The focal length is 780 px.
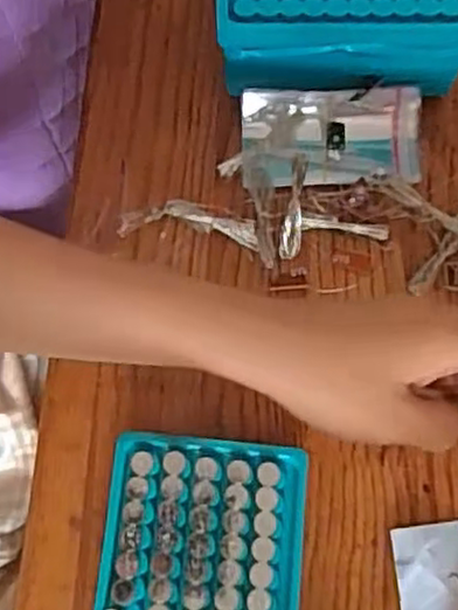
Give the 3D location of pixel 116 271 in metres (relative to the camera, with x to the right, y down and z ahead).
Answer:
(-0.047, -0.014, 0.327)

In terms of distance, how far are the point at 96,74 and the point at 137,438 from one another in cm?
22.1

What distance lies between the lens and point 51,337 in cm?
33.3

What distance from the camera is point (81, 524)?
0.406m

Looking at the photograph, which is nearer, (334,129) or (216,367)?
(216,367)

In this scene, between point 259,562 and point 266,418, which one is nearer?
point 259,562

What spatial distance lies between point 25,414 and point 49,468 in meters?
0.046

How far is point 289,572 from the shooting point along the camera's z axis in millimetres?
388

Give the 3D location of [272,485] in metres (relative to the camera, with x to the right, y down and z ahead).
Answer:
(0.021, 0.087, 0.391)

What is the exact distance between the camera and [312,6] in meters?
0.387

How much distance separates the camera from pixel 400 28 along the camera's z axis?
38.1cm

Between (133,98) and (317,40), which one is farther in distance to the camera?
(133,98)

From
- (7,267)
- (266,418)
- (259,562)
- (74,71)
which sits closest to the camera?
(7,267)

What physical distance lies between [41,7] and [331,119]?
17.4 cm

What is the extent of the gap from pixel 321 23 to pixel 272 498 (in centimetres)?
23.5

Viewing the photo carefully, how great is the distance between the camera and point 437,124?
45.2 cm

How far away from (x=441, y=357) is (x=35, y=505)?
22.5cm

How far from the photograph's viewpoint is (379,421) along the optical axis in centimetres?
31.4

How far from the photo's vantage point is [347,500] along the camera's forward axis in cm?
41.0

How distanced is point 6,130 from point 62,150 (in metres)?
0.076

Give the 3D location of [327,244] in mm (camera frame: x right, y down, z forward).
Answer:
(55, -34, 436)

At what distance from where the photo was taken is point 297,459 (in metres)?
0.398

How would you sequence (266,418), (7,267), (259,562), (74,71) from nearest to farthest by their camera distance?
1. (7,267)
2. (259,562)
3. (266,418)
4. (74,71)
